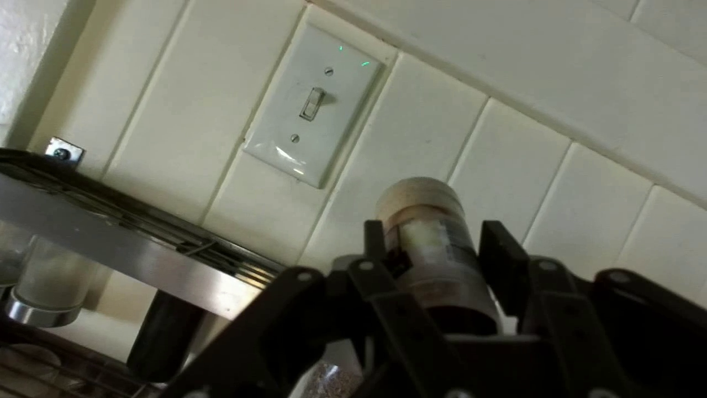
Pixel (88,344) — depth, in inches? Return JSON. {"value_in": 12.9}
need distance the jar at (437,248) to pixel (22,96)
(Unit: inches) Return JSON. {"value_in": 12.8}
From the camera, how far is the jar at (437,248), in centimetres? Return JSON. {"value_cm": 15.0}
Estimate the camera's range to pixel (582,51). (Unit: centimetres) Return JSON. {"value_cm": 33.6}
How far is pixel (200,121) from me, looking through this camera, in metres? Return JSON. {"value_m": 0.326}
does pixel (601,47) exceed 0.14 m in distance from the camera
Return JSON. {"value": true}
